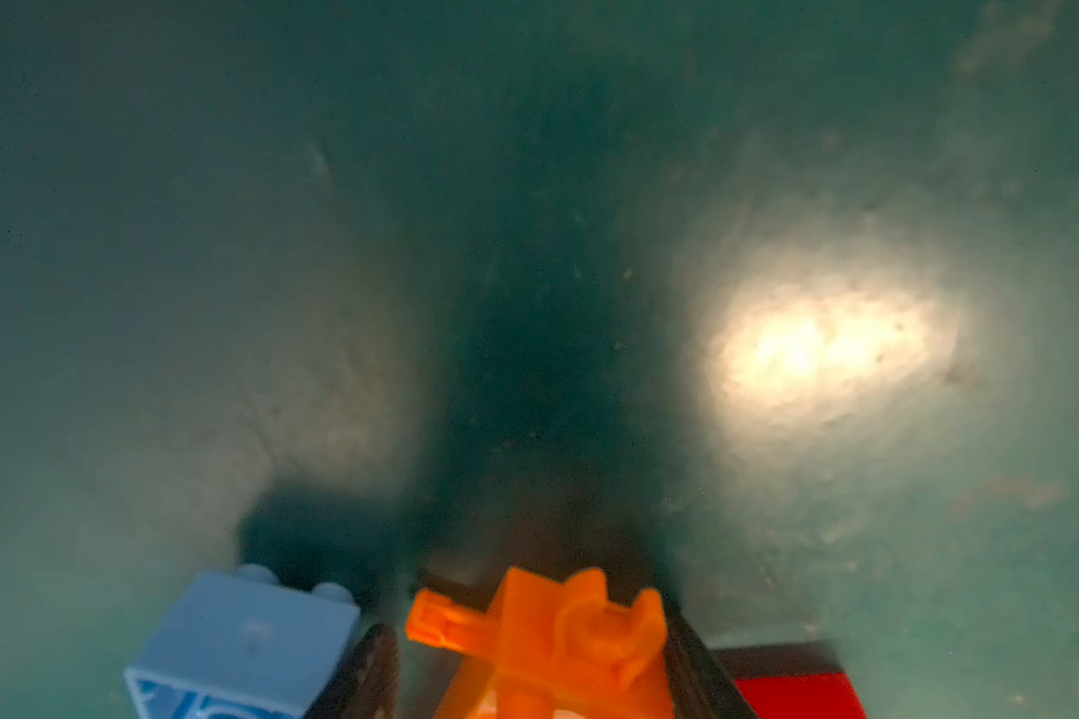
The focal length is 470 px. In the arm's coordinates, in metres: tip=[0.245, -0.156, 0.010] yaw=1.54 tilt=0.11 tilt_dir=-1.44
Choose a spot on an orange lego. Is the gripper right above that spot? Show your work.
Orange lego: at (556, 645)
Where the gripper would land: (515, 622)
Offset right in the picture ≈ 0.009 m
Offset up in the picture ≈ 0.016 m, ignoring height (the point only appears below the landing spot because of the viewpoint)
Picture right, in the arm's axes = (cos(yaw), sin(yaw)) = (cos(1.54), sin(1.54)) = (0.031, 1.000)
Picture up, in the arm's axes = (-sin(yaw), cos(yaw)) = (-1.000, 0.031)
Move = offset right × picture right + offset up × picture up = 0.009 × (0.031, 1.000) + 0.016 × (-1.000, 0.031) = (-0.016, 0.009) m
Target = tip + move = (0.245, -0.156) + (-0.016, 0.009) = (0.229, -0.147) m
Distance to move = √((-0.016)² + 0.009²) = 0.018 m
Lined up (within 0.02 m)? 0.018 < 0.02, so yes
